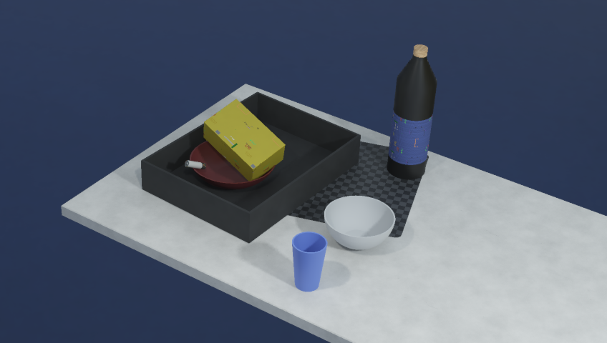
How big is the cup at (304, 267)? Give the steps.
True size ≈ 11.5 cm
Edge pixels: (300, 289), (311, 231)
Size in pixels = sqrt((311 - 300)^2 + (289 - 231)^2) = 59 px
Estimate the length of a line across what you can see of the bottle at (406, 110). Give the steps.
True size ≈ 8.6 cm
Edge pixels: (393, 109), (432, 114)
Size in pixels = sqrt((432 - 393)^2 + (114 - 109)^2) = 39 px
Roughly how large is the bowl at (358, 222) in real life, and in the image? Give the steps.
True size ≈ 14.0 cm
Edge pixels: (326, 222), (394, 222)
Size in pixels = 394 - 326 = 68 px
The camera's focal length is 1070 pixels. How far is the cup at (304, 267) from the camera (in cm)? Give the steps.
Depth = focal length * true size / size in pixels = 1070 * 11.5 / 59 = 208.6 cm
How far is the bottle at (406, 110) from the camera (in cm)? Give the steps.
Depth = focal length * true size / size in pixels = 1070 * 8.6 / 39 = 235.9 cm
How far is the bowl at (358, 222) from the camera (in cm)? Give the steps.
Depth = focal length * true size / size in pixels = 1070 * 14.0 / 68 = 220.3 cm
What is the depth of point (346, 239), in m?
2.137
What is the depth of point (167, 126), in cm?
434.0
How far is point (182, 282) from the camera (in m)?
3.525
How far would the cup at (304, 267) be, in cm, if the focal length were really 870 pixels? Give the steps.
Depth = focal length * true size / size in pixels = 870 * 11.5 / 59 = 169.6 cm
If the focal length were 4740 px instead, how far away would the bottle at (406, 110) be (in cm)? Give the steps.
Depth = focal length * true size / size in pixels = 4740 * 8.6 / 39 = 1045.2 cm
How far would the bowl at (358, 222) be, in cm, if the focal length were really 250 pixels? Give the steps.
Depth = focal length * true size / size in pixels = 250 * 14.0 / 68 = 51.5 cm
